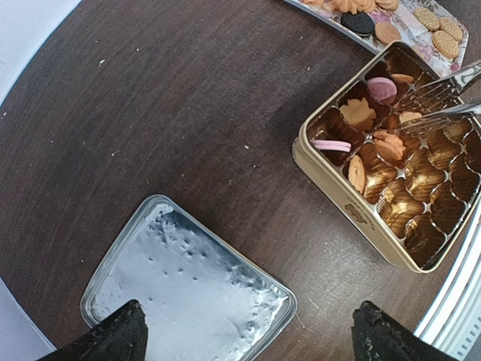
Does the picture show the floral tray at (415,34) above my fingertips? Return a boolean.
True

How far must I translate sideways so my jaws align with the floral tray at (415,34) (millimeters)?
right: 242

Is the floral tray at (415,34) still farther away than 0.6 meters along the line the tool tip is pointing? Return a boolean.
False

